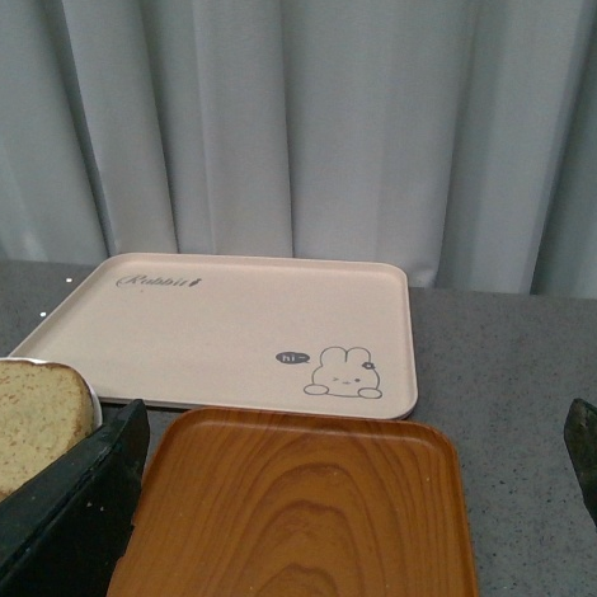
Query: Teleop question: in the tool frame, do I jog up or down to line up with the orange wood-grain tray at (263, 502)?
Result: Move the gripper down.
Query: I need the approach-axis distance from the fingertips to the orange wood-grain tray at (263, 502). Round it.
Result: Roughly 16 cm.
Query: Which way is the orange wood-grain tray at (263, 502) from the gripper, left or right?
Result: Left for the orange wood-grain tray at (263, 502).
